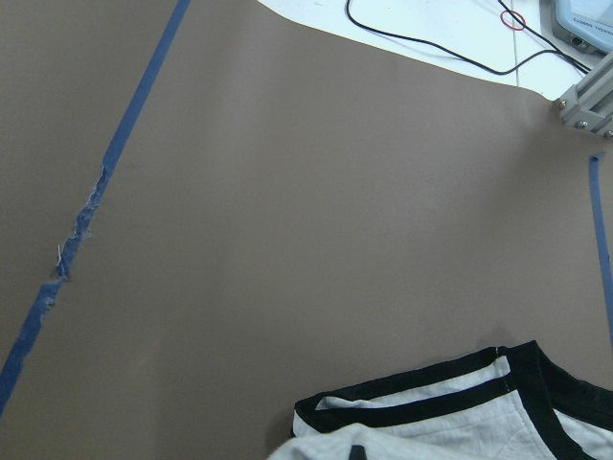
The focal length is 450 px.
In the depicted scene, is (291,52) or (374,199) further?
(291,52)

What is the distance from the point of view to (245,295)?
0.959 ft

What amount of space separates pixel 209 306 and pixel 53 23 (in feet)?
0.87

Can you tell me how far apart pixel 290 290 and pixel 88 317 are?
12.5 cm

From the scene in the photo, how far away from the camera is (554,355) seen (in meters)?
0.32

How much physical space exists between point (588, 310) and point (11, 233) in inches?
16.30

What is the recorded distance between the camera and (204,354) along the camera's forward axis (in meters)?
0.27

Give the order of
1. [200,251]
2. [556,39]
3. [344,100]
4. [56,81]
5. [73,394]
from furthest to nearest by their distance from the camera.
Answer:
[556,39], [344,100], [56,81], [200,251], [73,394]

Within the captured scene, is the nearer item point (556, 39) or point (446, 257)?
point (446, 257)

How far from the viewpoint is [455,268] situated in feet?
1.10

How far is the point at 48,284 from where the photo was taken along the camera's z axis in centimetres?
27.0

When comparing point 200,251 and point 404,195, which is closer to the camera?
point 200,251

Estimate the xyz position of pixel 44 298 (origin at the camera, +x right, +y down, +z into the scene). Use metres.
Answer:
(-0.157, 0.039, 0.265)

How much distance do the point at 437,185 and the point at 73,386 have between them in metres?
0.29

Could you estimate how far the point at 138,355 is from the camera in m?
0.26

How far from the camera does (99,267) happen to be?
0.918 ft

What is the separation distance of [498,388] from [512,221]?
13.8 centimetres

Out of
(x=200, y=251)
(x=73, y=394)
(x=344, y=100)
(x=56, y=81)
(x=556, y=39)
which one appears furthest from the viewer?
(x=556, y=39)

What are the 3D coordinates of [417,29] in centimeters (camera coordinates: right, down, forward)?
(15.2, -28.0, 61.3)

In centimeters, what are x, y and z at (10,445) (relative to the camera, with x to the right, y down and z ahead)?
(-15.5, 11.1, 23.1)

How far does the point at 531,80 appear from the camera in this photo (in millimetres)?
620

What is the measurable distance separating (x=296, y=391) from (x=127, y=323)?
0.362 ft

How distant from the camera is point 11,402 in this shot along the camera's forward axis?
23.9 cm
